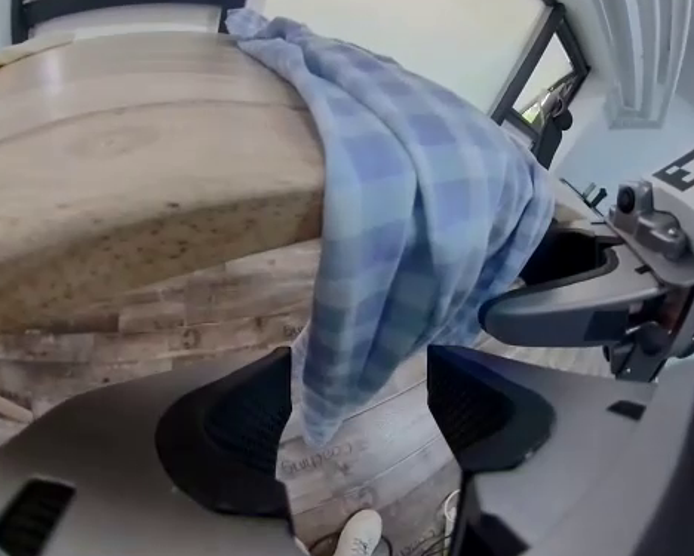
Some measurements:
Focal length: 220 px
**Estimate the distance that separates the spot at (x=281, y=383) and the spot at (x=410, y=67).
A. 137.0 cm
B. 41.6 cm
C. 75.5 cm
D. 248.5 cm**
A. 137.0 cm

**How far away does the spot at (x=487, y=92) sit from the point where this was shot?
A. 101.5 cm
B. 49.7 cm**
A. 101.5 cm

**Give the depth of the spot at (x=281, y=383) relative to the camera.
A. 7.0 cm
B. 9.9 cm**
A. 7.0 cm

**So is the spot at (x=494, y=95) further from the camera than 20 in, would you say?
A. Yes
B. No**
A. Yes

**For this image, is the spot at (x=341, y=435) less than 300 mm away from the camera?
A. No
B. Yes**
A. No

